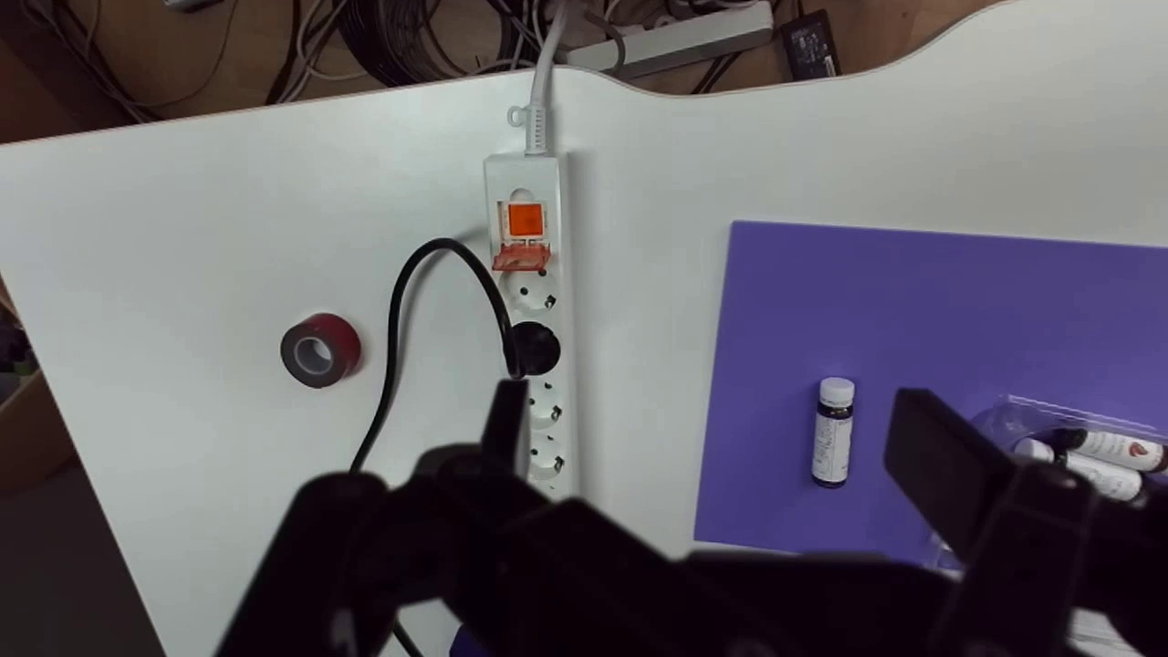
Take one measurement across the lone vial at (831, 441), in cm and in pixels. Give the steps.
Real size ≈ 8.2 cm
Opposite edges: (828, 487), (837, 376)
Size in pixels = sqrt((837 - 828)^2 + (487 - 376)^2) = 111 px
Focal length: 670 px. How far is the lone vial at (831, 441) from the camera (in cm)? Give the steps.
Distance from the camera = focal length * real size / size in pixels = 670 * 8.2 / 111 = 49.5 cm
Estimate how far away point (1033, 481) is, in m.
0.114
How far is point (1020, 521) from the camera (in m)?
0.096
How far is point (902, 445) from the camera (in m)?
0.154
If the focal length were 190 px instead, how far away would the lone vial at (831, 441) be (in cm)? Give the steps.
Distance from the camera = focal length * real size / size in pixels = 190 * 8.2 / 111 = 14.0 cm
